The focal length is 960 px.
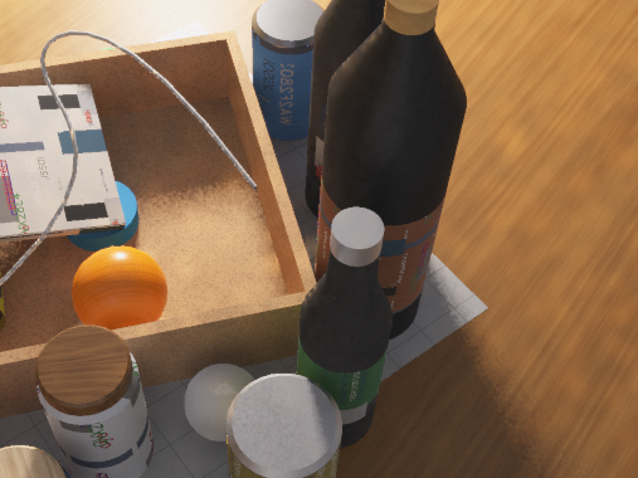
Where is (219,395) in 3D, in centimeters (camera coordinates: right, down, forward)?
(-7.0, 11.0, 67.1)

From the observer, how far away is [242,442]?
59.2 cm

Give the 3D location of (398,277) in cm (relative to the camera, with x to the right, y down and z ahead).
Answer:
(5.7, 2.8, 69.5)

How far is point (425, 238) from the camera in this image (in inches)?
26.54

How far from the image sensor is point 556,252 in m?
0.83

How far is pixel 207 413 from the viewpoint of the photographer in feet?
2.20

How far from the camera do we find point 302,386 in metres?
0.62

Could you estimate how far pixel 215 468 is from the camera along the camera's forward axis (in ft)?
2.29

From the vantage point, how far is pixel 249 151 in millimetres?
850

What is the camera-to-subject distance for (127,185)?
84.9 centimetres

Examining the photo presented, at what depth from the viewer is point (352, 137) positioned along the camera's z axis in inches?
23.16
